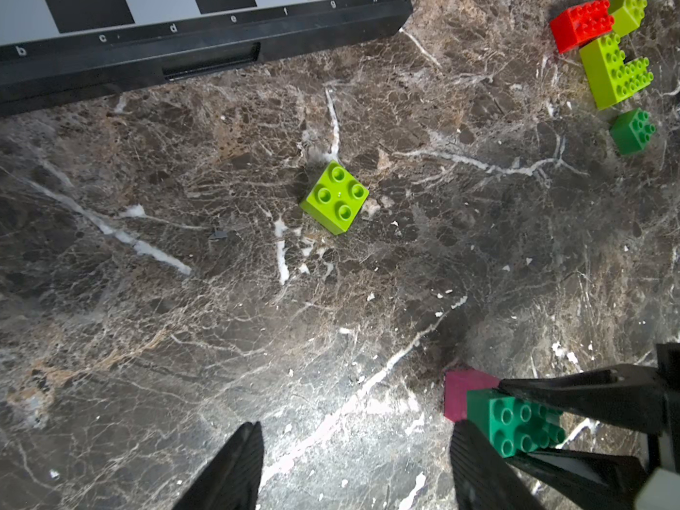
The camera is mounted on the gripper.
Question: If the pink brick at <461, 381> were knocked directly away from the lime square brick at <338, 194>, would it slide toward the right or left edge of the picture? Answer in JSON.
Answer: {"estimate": "right"}

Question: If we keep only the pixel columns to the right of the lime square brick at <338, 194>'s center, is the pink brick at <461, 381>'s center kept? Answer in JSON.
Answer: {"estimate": "yes"}

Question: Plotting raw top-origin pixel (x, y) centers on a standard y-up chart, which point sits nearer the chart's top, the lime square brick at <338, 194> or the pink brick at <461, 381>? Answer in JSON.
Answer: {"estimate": "the pink brick"}

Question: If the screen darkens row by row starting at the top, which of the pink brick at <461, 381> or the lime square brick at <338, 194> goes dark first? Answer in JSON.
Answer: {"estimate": "the lime square brick"}

